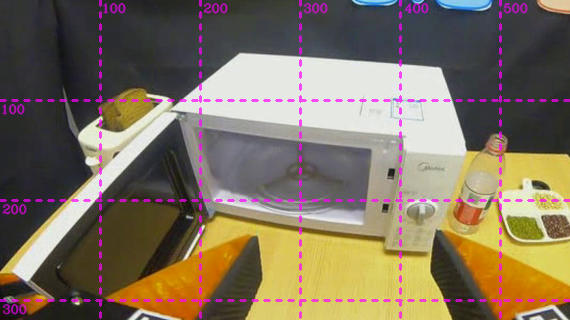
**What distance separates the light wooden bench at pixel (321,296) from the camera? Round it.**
about 47 cm

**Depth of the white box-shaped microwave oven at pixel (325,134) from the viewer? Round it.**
about 43 cm

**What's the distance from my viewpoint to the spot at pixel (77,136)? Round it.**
about 90 cm

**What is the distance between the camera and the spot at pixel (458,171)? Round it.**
about 38 cm

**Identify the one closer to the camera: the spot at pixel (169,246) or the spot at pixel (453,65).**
the spot at pixel (169,246)

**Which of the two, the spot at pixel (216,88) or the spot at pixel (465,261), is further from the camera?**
the spot at pixel (216,88)

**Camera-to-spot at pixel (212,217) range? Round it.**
about 61 cm

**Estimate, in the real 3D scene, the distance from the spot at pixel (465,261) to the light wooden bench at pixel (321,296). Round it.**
about 40 cm

